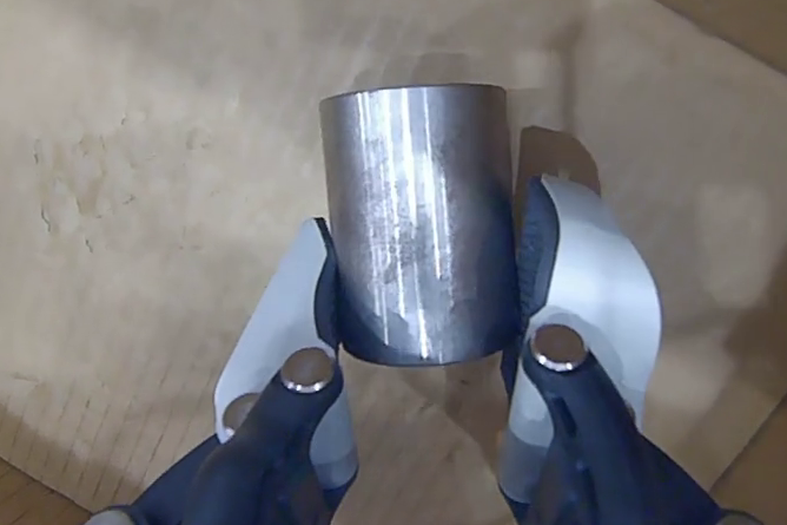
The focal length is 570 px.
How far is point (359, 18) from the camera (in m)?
0.141
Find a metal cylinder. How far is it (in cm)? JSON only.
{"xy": [416, 162], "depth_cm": 10.5}
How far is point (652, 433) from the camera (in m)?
0.155
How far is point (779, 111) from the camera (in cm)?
13.2
